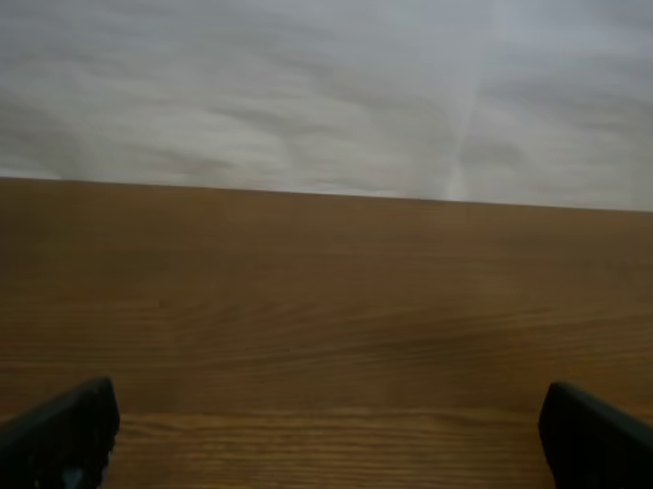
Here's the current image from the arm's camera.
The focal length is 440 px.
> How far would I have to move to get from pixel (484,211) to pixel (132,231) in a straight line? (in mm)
477 millimeters.
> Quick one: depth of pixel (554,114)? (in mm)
617 millimeters.
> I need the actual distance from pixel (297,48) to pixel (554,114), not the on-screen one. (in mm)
368 millimeters.
